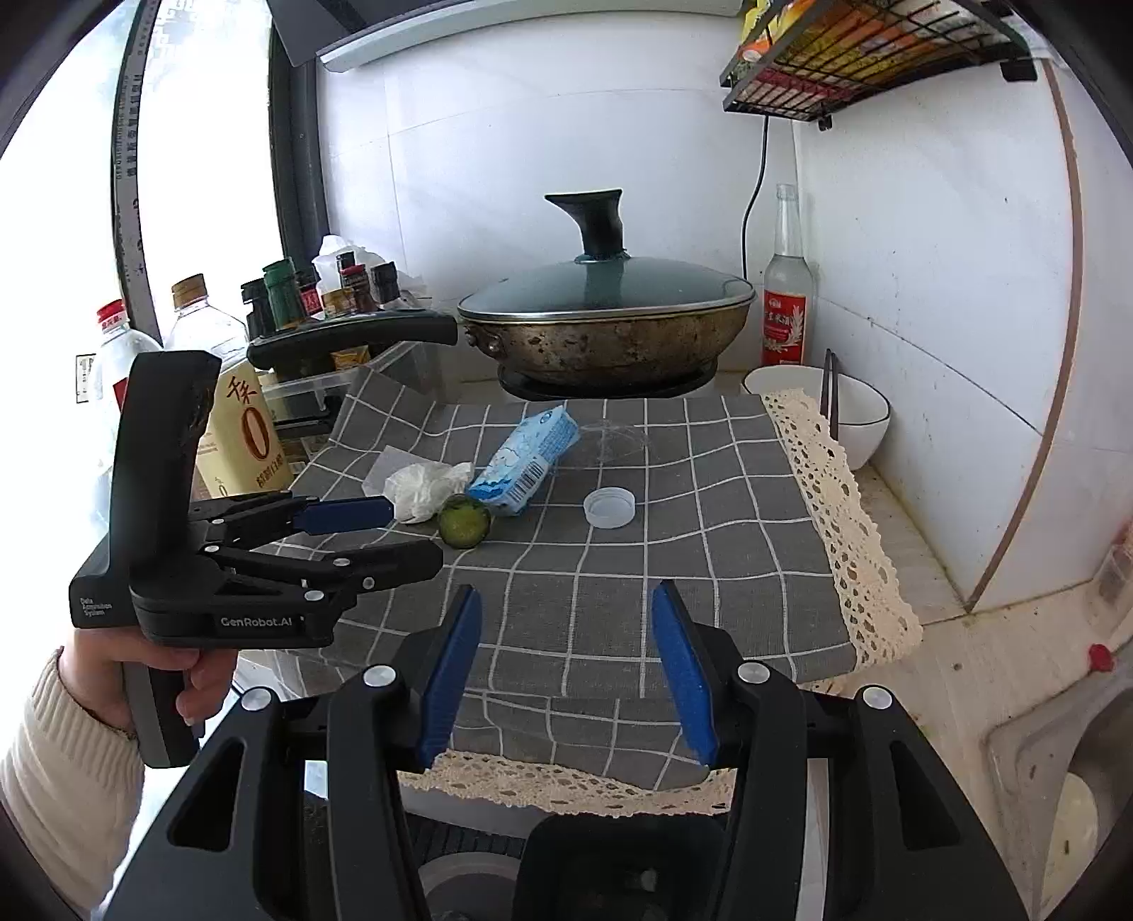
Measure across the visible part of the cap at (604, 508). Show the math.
Actual size ≈ 3.2 cm
Endpoints: (583, 508), (635, 508)
Size in pixels = 635 - 583 = 52 px
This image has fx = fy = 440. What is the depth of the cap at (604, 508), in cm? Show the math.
Distance = focal length × actual size / size in pixels = 440 × 3.2 / 52 = 27.1 cm
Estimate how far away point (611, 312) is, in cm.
30.3
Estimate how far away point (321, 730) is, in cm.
6.2
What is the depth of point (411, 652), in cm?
8.6
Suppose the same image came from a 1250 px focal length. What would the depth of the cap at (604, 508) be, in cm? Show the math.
Distance = focal length × actual size / size in pixels = 1250 × 3.2 / 52 = 76.9 cm
